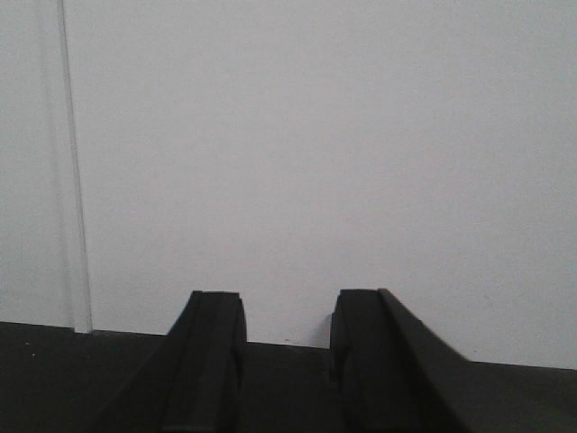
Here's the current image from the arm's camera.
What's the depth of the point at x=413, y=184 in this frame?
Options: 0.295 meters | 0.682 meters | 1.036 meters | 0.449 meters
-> 0.682 meters
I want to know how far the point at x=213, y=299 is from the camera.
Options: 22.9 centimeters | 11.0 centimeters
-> 11.0 centimeters
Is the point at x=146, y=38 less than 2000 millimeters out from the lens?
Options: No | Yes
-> Yes
